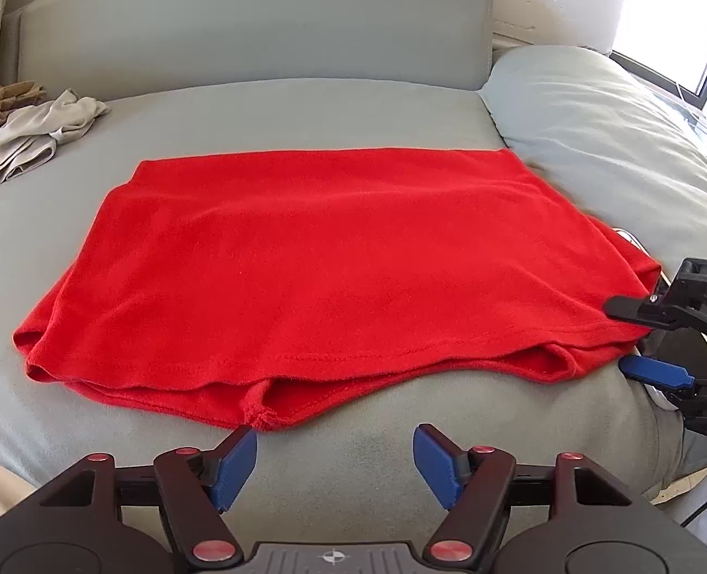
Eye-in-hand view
**Question:** Straight-line distance, pixel x=310, y=11 to pixel x=541, y=152 in metres?
**Answer:** 0.409 m

**Question:** Kindly provide the distance between pixel x=621, y=138 and pixel x=390, y=158. (Unit: metres)
**Answer:** 0.286 m

**Question:** Which is more close to camera, pixel x=629, y=264 or pixel x=312, y=416?
**Answer:** Pixel x=312, y=416

**Question:** Work out whether pixel x=390, y=158 or pixel x=310, y=11 is the more distant one.
**Answer:** Pixel x=310, y=11

**Question:** Could you estimate how far pixel x=541, y=152 is from the camera in metres?
**Answer:** 0.423 m

**Question:** How far from the camera would you say pixel x=232, y=339 is in metres?
**Answer:** 0.201 m

